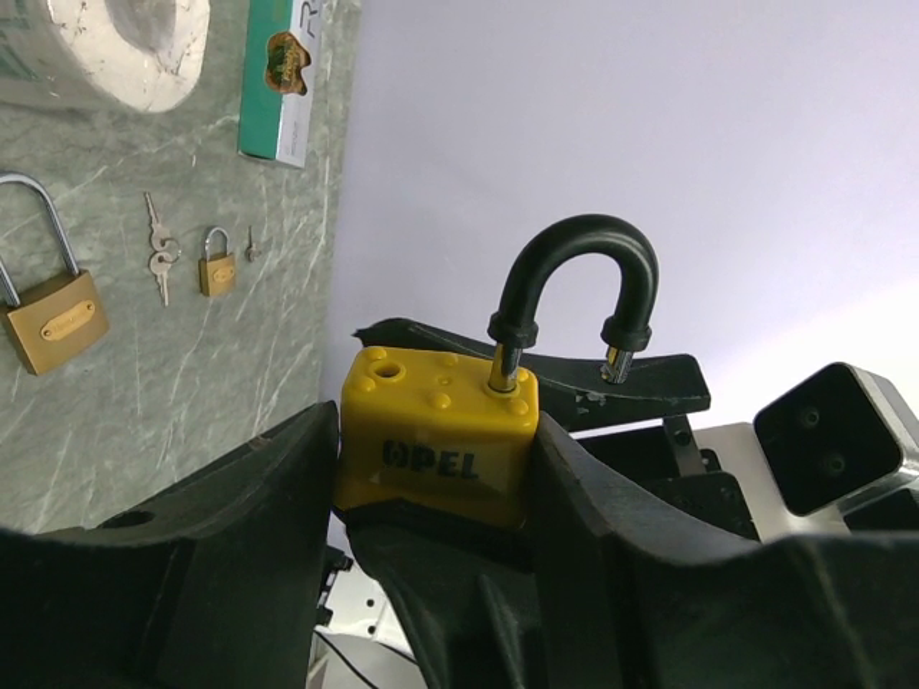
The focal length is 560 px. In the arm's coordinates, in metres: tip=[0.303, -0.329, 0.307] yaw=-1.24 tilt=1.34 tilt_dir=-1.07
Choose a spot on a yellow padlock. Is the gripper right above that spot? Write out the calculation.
Yellow padlock: pixel (438, 441)
Going straight down, the gripper lands: left of the picture
Offset right in the picture ≈ -0.022 m (as if seen from straight overhead; perspective puts the point's pixel right of the landing spot)
Offset up in the picture ≈ 0.017 m
Picture right, in the arm's axes = (cos(yaw), sin(yaw)) = (cos(-1.24), sin(-1.24)) = (0.325, -0.946)
Picture up, in the arm's axes = (-sin(yaw), cos(yaw)) = (0.946, 0.325)
Move = offset right · picture right + offset up · picture up = -0.022 · (0.325, -0.946) + 0.017 · (0.946, 0.325) = (0.009, 0.026) m
Target = tip + move = (0.303, -0.329) + (0.009, 0.026) = (0.312, -0.303) m
Distance to move = √(0.009² + 0.026²) = 0.028 m
Lined up (within 0.02 m)? 0.028 ≥ 0.02, so no
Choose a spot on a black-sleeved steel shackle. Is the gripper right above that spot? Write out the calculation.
Black-sleeved steel shackle: pixel (579, 236)
Going straight down, the gripper lands: left of the picture
Offset right in the picture ≈ 0.001 m
Offset up in the picture ≈ 0.057 m
Picture right, in the arm's axes = (cos(yaw), sin(yaw)) = (cos(-1.24), sin(-1.24)) = (0.325, -0.946)
Picture up, in the arm's axes = (-sin(yaw), cos(yaw)) = (0.946, 0.325)
Move = offset right · picture right + offset up · picture up = 0.001 · (0.325, -0.946) + 0.057 · (0.946, 0.325) = (0.054, 0.018) m
Target = tip + move = (0.303, -0.329) + (0.054, 0.018) = (0.357, -0.311) m
Distance to move = √(0.054² + 0.018²) = 0.057 m
Lined up (within 0.02 m)? 0.057 ≥ 0.02, so no
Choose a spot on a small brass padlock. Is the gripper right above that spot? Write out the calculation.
Small brass padlock: pixel (218, 266)
Going straight down, the gripper lands: left of the picture
Offset right in the picture ≈ 0.251 m
Offset up in the picture ≈ -0.152 m
Picture right, in the arm's axes = (cos(yaw), sin(yaw)) = (cos(-1.24), sin(-1.24)) = (0.325, -0.946)
Picture up, in the arm's axes = (-sin(yaw), cos(yaw)) = (0.946, 0.325)
Move = offset right · picture right + offset up · picture up = 0.251 · (0.325, -0.946) + (-0.152) · (0.946, 0.325) = (-0.062, -0.287) m
Target = tip + move = (0.303, -0.329) + (-0.062, -0.287) = (0.241, -0.616) m
Distance to move = √((-0.062)² + (-0.287)²) = 0.294 m
Lined up (within 0.02 m)? 0.294 ≥ 0.02, so no
